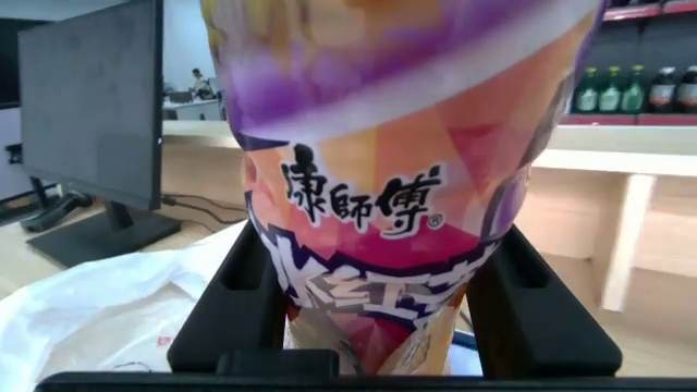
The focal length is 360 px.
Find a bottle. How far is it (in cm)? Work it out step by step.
Pixel: (633, 96)
Edges: (632, 73), (632, 113)
Apparent size = 113 − 73 = 40 px
True size ≈ 16.4 cm
Distance from the camera = focal length × true size / apparent size = 360 × 16.4 / 40 = 147.6 cm
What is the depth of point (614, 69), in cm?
140.5
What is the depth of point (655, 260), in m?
0.402
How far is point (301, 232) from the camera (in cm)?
6.8
